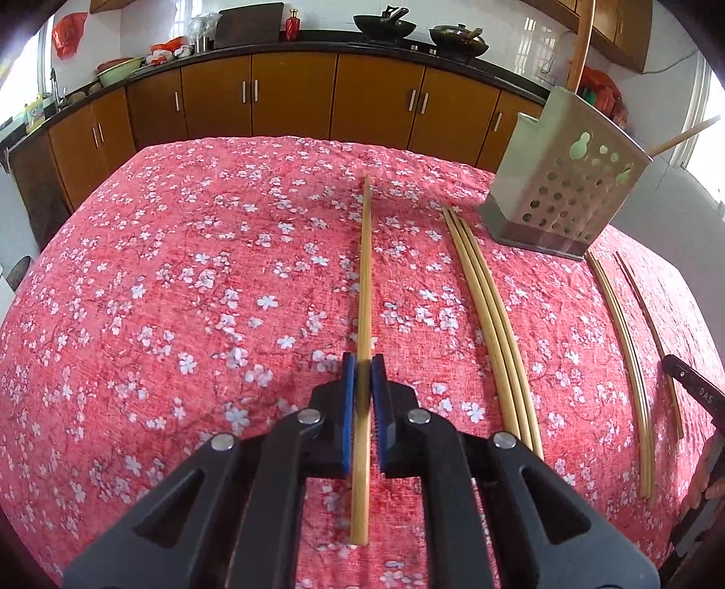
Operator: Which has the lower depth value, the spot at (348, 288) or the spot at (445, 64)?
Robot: The spot at (348, 288)
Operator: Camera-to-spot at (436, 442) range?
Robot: 2.4in
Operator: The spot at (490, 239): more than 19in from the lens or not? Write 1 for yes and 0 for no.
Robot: 0
